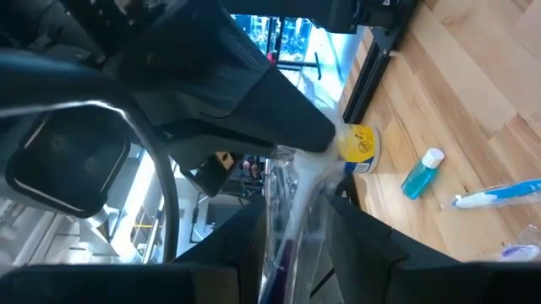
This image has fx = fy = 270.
Query: Of the gripper's right or left sides in the wrist camera view, which one lacks the small teal bottle near <421, 176>?
Result: Left
Query: Which direction, left or right, do you sweep the small teal bottle near <421, 176> to get it farther from the gripper, as the camera sees it?
Result: Right
